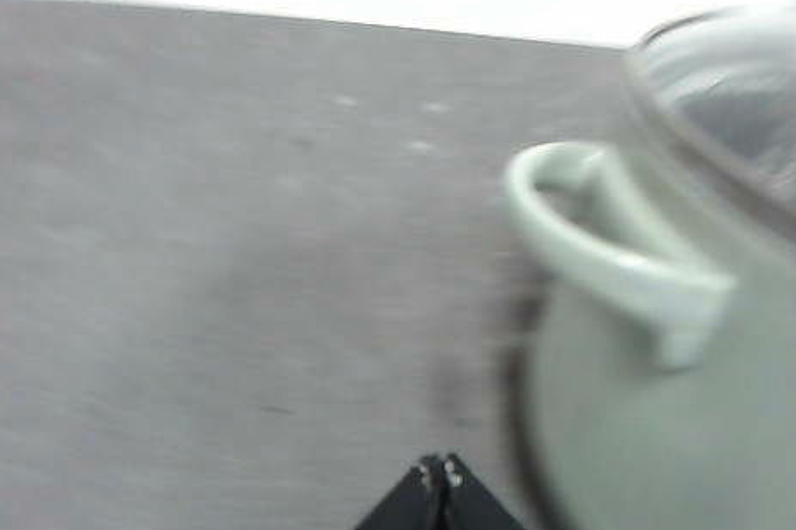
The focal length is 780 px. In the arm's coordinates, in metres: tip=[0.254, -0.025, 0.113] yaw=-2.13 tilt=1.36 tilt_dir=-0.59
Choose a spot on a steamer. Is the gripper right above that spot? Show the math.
Steamer: at (755, 444)
Where the gripper would land: below the picture
Error right in the picture ≈ 0.075 m
Error up in the picture ≈ 0.038 m
Picture right, in the arm's axes = (cos(yaw), sin(yaw)) = (cos(-2.13), sin(-2.13)) = (-0.531, -0.848)
Picture up, in the arm's axes = (-sin(yaw), cos(yaw)) = (0.848, -0.531)
Move = error right × picture right + error up × picture up = 0.075 × (-0.531, -0.848) + 0.038 × (0.848, -0.531) = (-0.008, -0.084) m
New position = tip + move = (0.254, -0.025) + (-0.008, -0.084) = (0.246, -0.109) m
Length of the move = √((-0.008)² + (-0.084)²) = 0.084 m
Lined up (within 0.02 m)? 0.084 ≥ 0.02, so no
